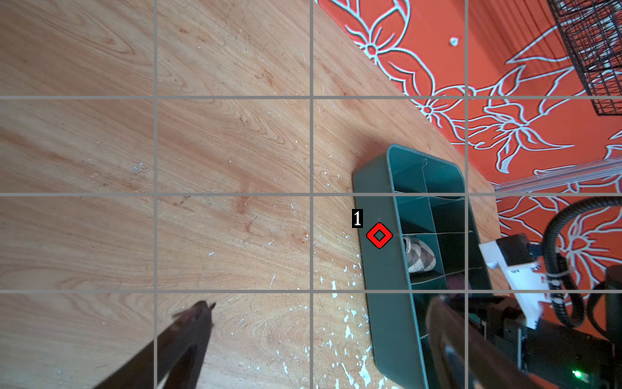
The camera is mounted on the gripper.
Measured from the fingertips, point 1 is 23.5 cm away.
